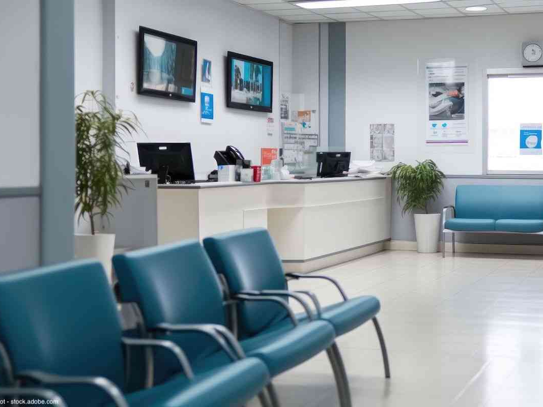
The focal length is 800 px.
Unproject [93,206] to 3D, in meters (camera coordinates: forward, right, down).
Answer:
(5.30, -1.17, 0.02)

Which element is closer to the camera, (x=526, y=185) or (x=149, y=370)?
(x=149, y=370)

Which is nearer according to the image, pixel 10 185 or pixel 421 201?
pixel 10 185

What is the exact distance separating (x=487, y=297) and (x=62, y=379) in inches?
214

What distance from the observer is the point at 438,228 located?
1079 cm

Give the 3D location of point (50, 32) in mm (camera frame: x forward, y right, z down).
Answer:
(3937, -1079, -834)

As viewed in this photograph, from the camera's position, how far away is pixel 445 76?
10.8m

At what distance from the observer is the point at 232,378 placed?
267cm

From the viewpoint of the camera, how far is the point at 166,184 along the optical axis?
6.93 m

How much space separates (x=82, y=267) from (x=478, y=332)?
3.61 metres

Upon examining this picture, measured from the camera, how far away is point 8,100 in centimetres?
377

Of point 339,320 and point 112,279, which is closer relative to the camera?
point 339,320

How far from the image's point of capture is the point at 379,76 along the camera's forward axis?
11.2 m

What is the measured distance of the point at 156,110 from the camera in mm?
8322

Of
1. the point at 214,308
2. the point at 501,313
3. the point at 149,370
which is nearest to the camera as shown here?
the point at 149,370

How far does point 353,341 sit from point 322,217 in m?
3.61

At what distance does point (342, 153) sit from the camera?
10005mm

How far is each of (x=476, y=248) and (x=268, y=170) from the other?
3.72m

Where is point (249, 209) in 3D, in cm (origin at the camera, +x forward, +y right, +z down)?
(773, -21, 6)

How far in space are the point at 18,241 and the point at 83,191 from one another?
1.40m

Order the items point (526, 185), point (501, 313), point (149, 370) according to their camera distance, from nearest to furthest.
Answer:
point (149, 370)
point (501, 313)
point (526, 185)

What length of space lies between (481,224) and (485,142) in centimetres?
127

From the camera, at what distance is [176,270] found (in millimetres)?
3326
